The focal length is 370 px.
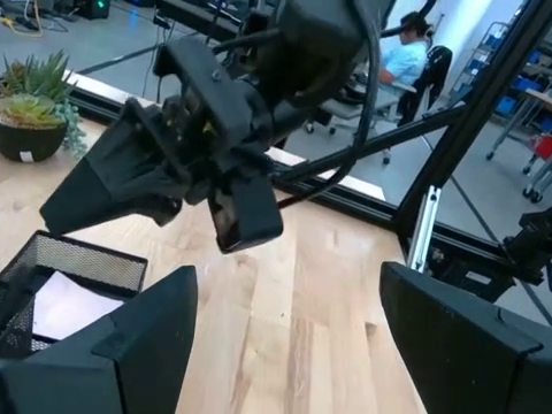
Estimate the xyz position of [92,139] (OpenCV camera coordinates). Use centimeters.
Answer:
(-28.3, -10.4, 55.5)

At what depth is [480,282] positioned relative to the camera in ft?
2.233

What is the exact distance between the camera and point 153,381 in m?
0.071

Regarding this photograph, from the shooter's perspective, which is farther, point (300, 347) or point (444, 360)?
point (300, 347)

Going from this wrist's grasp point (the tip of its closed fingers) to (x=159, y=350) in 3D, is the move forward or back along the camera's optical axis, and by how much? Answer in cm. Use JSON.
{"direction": "back", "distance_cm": 3.7}

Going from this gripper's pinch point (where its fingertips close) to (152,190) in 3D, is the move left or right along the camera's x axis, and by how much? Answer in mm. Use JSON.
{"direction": "left", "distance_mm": 73}

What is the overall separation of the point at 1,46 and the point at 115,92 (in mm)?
2966

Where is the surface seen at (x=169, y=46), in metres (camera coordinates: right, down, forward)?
(-0.049, -0.073, 0.167)

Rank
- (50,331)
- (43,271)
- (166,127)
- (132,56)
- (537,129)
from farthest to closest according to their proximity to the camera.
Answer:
(537,129) > (132,56) > (43,271) > (50,331) > (166,127)

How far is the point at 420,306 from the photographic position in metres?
0.086

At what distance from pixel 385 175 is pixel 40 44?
3107 mm

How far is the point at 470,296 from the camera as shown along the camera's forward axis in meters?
0.082

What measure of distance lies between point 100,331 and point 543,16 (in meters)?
0.620

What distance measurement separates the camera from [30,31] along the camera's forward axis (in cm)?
324.5

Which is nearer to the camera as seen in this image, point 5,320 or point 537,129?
point 5,320

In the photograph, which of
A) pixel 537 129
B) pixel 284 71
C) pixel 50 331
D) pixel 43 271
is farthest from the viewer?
pixel 537 129

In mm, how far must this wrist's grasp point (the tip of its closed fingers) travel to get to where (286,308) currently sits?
319

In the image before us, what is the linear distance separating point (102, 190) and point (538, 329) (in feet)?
0.631

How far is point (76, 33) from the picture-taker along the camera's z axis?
3637 mm

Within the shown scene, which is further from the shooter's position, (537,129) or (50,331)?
(537,129)

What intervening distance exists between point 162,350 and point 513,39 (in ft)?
1.970

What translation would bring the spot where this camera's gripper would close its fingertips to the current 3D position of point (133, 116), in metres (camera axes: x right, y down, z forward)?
(-0.082, -0.071, 0.094)

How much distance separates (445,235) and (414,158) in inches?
123.03

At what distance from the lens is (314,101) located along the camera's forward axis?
25.6 centimetres

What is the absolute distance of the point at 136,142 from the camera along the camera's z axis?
0.679ft

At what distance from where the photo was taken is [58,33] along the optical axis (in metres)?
3.451

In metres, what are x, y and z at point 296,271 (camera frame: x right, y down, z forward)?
(0.025, 0.083, 0.475)
